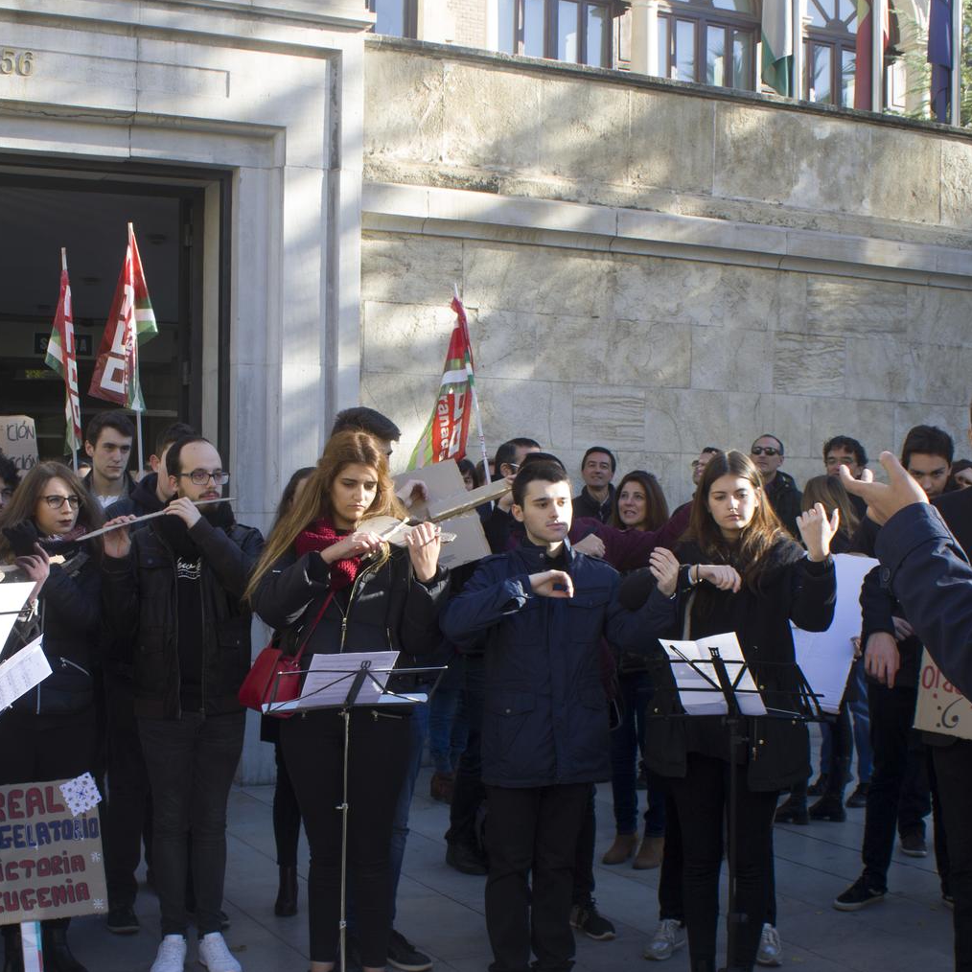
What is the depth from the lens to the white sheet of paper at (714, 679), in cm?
466.0
